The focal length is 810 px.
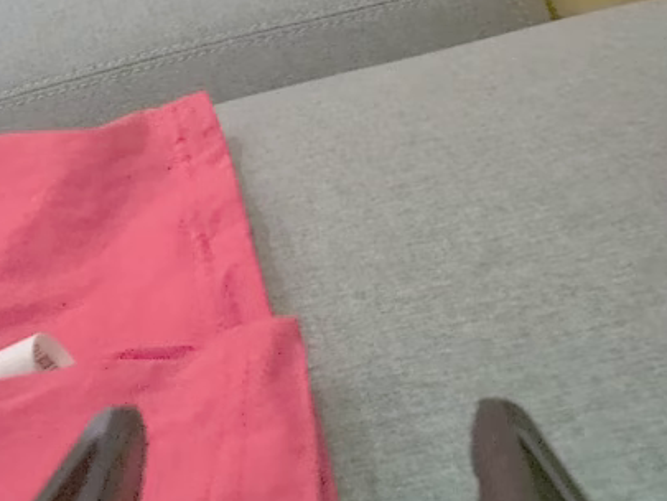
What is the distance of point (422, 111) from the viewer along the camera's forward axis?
277 millimetres

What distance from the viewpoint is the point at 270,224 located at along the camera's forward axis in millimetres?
222

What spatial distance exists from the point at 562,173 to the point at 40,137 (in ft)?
0.507

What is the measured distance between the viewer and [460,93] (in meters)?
0.285

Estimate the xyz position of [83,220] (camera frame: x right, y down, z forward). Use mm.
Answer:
(-70, -8, 224)

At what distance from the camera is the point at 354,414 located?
0.158 m

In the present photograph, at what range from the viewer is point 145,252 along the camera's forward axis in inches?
8.23

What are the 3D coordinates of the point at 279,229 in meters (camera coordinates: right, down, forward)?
(-0.015, -0.005, 0.220)

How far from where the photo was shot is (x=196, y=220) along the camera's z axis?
21.6cm

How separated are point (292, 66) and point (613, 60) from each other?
0.780 ft

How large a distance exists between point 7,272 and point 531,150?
0.480 feet

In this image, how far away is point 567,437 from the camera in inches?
5.81

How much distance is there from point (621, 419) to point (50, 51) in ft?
1.409

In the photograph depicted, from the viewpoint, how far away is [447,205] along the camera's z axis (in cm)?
21.8

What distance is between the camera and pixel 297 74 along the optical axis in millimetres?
490

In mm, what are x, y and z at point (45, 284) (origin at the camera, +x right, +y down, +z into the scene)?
(-73, 8, 202)

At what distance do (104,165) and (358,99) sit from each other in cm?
9.9
